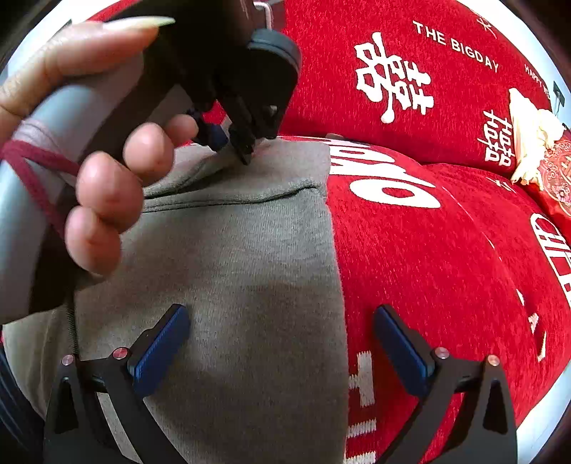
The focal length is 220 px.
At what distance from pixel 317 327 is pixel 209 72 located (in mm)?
126

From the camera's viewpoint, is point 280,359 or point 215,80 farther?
point 280,359

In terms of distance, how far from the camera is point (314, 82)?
11.89 inches

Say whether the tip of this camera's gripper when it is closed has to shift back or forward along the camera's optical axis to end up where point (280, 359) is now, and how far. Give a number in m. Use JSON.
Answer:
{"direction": "back", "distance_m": 0.032}

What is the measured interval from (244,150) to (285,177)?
0.142 ft

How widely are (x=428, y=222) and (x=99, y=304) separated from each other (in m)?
0.29

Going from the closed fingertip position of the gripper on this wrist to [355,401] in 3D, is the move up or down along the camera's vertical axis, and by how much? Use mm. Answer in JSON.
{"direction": "down", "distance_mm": 43}

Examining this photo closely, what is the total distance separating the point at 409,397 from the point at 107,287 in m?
0.21

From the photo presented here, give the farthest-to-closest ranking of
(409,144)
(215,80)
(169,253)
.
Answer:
(409,144) → (169,253) → (215,80)

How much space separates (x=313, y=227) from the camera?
144 mm

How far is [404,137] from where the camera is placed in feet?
1.16

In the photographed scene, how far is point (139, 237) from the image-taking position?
156 mm

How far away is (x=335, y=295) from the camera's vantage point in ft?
0.38

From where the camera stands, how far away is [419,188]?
236mm

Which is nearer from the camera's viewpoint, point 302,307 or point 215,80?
point 215,80

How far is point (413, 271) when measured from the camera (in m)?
0.14

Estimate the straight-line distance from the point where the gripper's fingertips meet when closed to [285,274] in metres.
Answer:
0.02

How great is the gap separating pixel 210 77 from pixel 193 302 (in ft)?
0.38

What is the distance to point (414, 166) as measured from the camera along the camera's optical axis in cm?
32.6

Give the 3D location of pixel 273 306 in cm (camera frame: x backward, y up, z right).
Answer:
(-11.6, -3.4, -0.3)

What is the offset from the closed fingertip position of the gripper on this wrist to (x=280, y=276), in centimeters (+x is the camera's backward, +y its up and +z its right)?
(0.0, 1.7, -0.1)

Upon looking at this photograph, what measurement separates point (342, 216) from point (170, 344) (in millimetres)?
157

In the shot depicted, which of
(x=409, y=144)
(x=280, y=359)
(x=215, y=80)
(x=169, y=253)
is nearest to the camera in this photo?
(x=215, y=80)

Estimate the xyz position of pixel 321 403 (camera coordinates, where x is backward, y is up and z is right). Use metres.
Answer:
(-0.082, -0.075, 0.020)

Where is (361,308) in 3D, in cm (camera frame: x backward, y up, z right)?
(-12.0, -3.9, 4.8)

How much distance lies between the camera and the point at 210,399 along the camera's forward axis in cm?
8.3

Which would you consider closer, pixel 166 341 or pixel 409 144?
pixel 166 341
